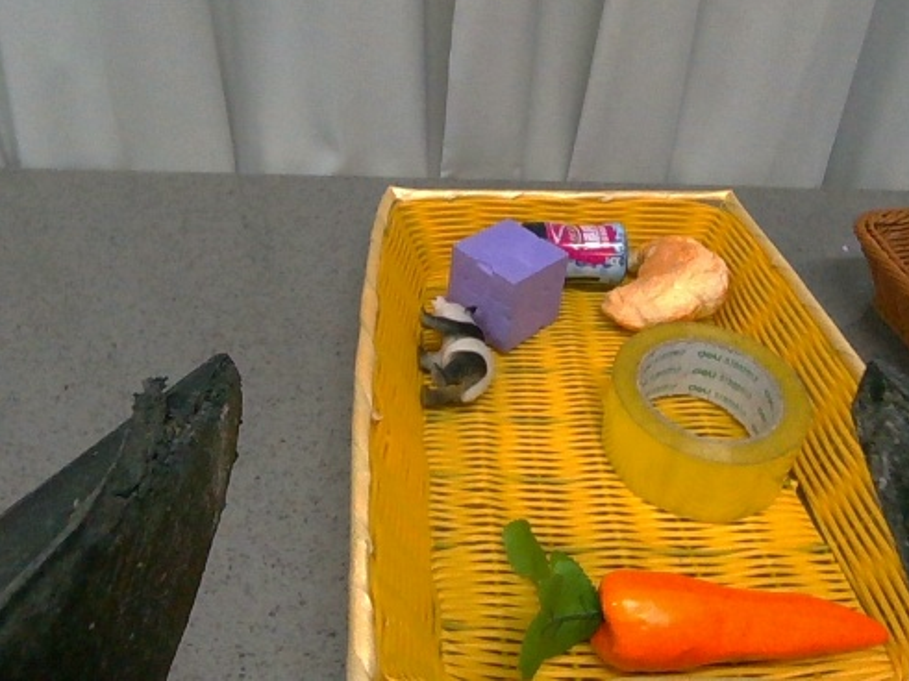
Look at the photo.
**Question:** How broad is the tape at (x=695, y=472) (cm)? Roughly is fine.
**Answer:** 10 centimetres

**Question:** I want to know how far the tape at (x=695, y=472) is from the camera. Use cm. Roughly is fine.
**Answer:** 38 centimetres

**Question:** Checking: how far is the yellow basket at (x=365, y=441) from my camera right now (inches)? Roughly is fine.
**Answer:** 14 inches

